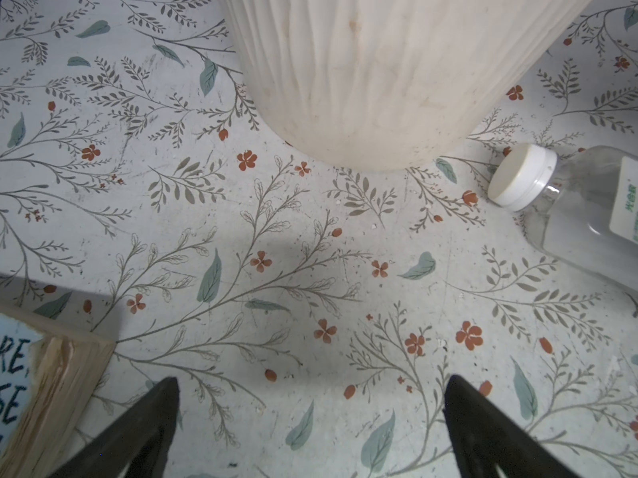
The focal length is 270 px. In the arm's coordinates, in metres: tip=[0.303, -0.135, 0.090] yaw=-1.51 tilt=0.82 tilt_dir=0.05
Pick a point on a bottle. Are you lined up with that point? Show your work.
Bottle: pixel (606, 208)
Where the gripper would land, going straight down: (308, 370)
Gap right in the picture ≈ 0.170 m
Gap up in the picture ≈ 0.081 m
Picture right, in the arm's axes = (cos(yaw), sin(yaw)) = (cos(-1.51), sin(-1.51)) = (0.061, -0.998)
Picture up, in the arm's axes = (-sin(yaw), cos(yaw)) = (0.998, 0.061)
Move = gap right × picture right + gap up × picture up = 0.170 × (0.061, -0.998) + 0.081 × (0.998, 0.061) = (0.091, -0.165) m
New position = tip + move = (0.303, -0.135) + (0.091, -0.165) = (0.394, -0.300) m
Length of the move = √(0.091² + (-0.165)²) = 0.188 m
Lined up (within 0.02 m)? 0.188 ≥ 0.02, so no
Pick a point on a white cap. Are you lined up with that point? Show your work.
White cap: pixel (526, 168)
Where the gripper would land, going straight down: (308, 370)
Gap right in the picture ≈ 0.133 m
Gap up in the picture ≈ 0.107 m
Picture right, in the arm's axes = (cos(yaw), sin(yaw)) = (cos(-1.51), sin(-1.51)) = (0.061, -0.998)
Picture up, in the arm's axes = (-sin(yaw), cos(yaw)) = (0.998, 0.061)
Move = gap right × picture right + gap up × picture up = 0.133 × (0.061, -0.998) + 0.107 × (0.998, 0.061) = (0.115, -0.126) m
New position = tip + move = (0.303, -0.135) + (0.115, -0.126) = (0.418, -0.261) m
Length of the move = √(0.115² + (-0.126)²) = 0.171 m
Lined up (within 0.02 m)? 0.171 ≥ 0.02, so no
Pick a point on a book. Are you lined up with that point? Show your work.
Book: pixel (16, 369)
Where the gripper would land, going straight down: (308, 370)
Gap right in the picture ≈ -0.153 m
Gap up in the picture ≈ 0.003 m
Picture right, in the arm's axes = (cos(yaw), sin(yaw)) = (cos(-1.51), sin(-1.51)) = (0.061, -0.998)
Picture up, in the arm's axes = (-sin(yaw), cos(yaw)) = (0.998, 0.061)
Move = gap right × picture right + gap up × picture up = -0.153 × (0.061, -0.998) + 0.003 × (0.998, 0.061) = (-0.006, 0.153) m
New position = tip + move = (0.303, -0.135) + (-0.006, 0.153) = (0.297, 0.018) m
Length of the move = √((-0.006)² + 0.153²) = 0.153 m
Lined up (within 0.02 m)? 0.153 ≥ 0.02, so no
